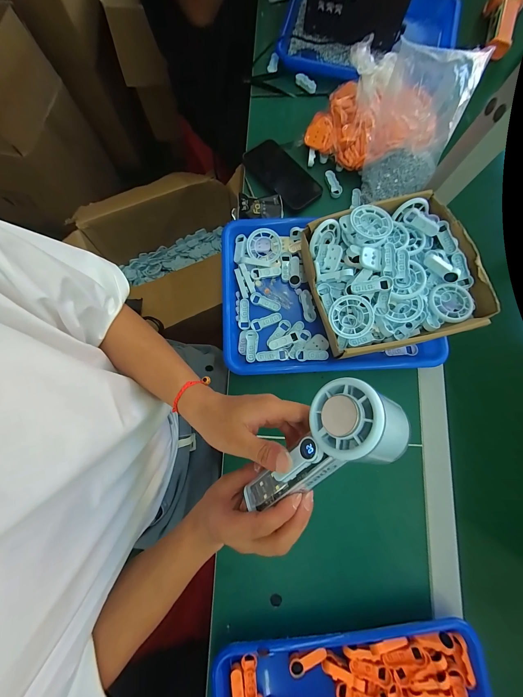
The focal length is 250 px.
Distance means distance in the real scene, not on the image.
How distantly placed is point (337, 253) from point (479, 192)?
484mm

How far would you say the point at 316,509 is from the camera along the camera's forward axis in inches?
14.99

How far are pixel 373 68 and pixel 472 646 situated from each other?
0.77 metres

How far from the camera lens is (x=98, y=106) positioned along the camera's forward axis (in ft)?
3.29

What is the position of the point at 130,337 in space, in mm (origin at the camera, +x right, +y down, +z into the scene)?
(-152, -13, 290)

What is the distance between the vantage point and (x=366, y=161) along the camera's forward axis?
411 millimetres

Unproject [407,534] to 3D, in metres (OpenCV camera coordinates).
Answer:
(0.195, 0.248, 0.334)

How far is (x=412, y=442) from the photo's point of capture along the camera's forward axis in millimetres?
375

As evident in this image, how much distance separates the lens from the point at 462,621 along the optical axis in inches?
12.28

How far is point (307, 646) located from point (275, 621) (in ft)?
0.14

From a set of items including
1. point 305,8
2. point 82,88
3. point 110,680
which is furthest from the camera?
point 82,88

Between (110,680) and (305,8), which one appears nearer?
(110,680)

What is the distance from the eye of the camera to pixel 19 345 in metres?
0.16

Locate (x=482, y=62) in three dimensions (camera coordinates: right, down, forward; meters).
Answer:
(0.261, -0.338, 0.296)

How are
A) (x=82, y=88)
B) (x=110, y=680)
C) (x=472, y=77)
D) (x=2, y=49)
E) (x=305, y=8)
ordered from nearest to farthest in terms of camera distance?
(x=110, y=680) → (x=472, y=77) → (x=305, y=8) → (x=2, y=49) → (x=82, y=88)

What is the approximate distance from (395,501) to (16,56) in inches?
56.18

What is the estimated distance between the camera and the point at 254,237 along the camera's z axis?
0.41m

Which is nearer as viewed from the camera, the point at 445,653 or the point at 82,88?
the point at 445,653

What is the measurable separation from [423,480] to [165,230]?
33.75 inches

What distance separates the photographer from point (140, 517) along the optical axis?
0.937 feet

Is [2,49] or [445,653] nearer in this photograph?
[445,653]

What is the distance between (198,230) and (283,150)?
0.46m

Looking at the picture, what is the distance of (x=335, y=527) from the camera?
36.3 cm
